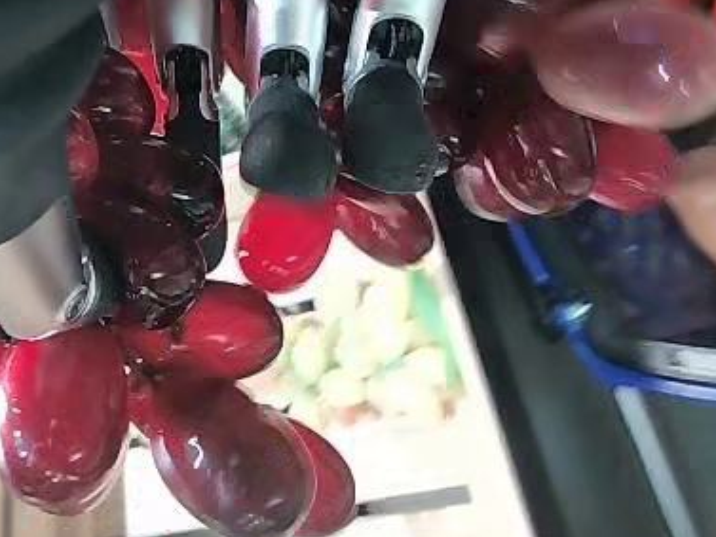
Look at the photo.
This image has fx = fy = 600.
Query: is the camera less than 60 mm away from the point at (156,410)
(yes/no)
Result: No
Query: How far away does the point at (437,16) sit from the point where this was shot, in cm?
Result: Looks like 10.7 cm.
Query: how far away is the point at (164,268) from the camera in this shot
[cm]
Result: Its depth is about 9.1 cm.
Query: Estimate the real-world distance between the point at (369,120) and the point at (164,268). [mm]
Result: 45 mm
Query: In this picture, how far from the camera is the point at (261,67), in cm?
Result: Estimated at 10.9 cm.
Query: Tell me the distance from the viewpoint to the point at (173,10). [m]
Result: That's 0.103 m.
